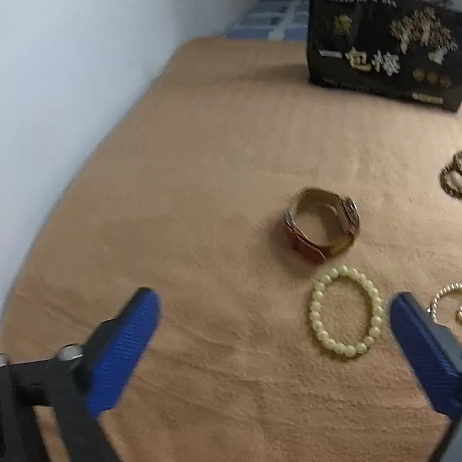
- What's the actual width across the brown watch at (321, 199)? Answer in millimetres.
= 59
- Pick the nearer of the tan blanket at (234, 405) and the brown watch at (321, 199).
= tan blanket
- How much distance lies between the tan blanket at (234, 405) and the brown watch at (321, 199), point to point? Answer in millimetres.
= 172
